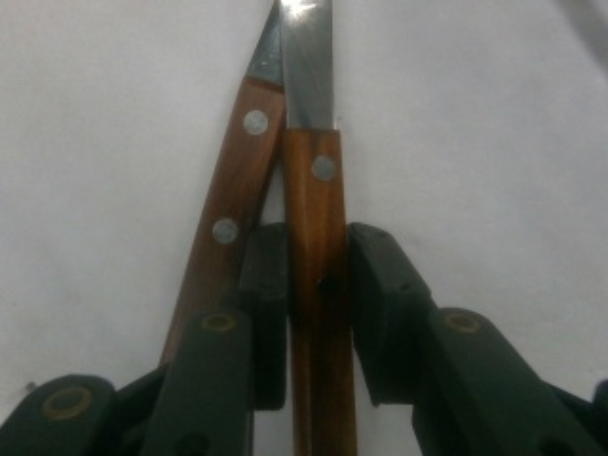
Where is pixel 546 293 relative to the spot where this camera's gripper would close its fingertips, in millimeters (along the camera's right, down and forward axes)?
(62, 11, 1)

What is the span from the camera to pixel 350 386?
8.5 cm

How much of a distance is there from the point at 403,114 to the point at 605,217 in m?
0.06

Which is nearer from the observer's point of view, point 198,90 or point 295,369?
point 295,369

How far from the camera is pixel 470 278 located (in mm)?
113

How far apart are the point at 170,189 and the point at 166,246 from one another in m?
0.01

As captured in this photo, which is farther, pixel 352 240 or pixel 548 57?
pixel 548 57

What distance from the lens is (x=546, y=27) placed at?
0.11 m

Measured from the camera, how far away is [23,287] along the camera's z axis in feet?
0.35

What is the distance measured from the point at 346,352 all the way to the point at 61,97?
0.10m

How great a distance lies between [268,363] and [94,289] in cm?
6.5

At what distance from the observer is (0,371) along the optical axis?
0.11 metres

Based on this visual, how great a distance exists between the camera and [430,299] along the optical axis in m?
0.07

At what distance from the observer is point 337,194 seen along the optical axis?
0.277 feet

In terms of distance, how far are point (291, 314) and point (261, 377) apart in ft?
0.06

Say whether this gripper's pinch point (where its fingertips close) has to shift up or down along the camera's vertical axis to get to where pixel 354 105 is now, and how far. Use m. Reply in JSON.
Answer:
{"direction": "up", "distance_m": 0.038}

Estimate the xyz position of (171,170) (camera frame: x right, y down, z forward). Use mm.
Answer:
(-35, -15, 107)

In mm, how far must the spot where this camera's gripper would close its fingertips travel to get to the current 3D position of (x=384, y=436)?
55

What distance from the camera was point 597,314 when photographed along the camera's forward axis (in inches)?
4.51

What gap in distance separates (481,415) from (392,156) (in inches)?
2.86

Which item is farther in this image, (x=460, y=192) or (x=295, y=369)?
(x=460, y=192)

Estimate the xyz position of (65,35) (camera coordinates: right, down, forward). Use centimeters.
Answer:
(-6.2, -5.1, 10.4)

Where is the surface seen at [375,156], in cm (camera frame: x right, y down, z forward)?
(1.8, -1.9, 11.0)

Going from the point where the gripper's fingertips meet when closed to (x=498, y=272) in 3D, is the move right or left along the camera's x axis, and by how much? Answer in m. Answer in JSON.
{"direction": "right", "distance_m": 0.049}

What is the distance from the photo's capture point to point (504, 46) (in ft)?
0.36
